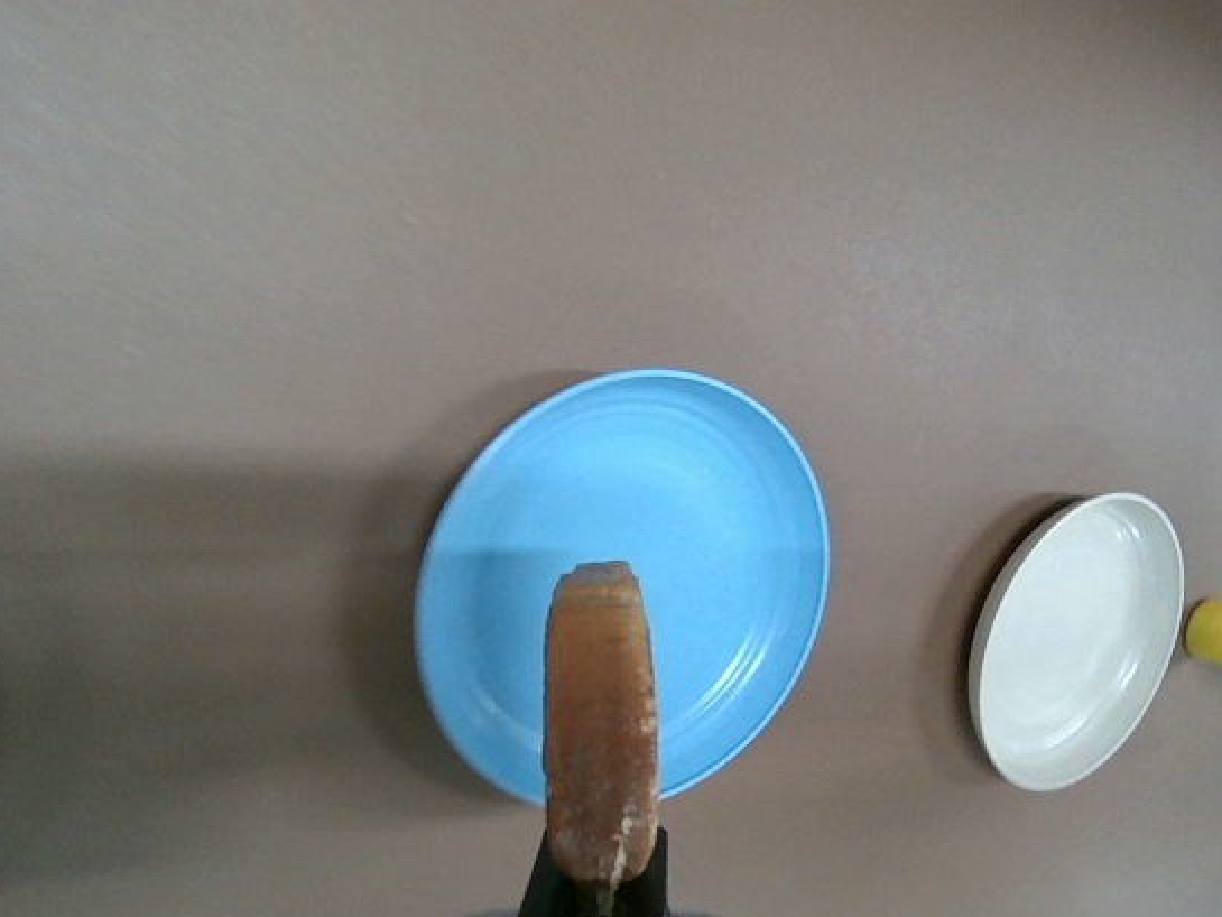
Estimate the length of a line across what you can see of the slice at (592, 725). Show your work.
Actual size ≈ 1.8 cm
Opposite edges: (546, 728), (656, 723)
Size in the image = √((656 - 546)² + (728 - 723)²) = 110 px
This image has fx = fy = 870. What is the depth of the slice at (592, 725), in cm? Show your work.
Depth = focal length × actual size / size in the image = 870 × 1.8 / 110 = 14.2 cm
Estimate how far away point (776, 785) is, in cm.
47.8
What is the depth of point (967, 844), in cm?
58.3
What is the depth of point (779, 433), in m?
0.393
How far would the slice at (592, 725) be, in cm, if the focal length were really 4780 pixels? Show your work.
Depth = focal length × actual size / size in the image = 4780 × 1.8 / 110 = 78.2 cm
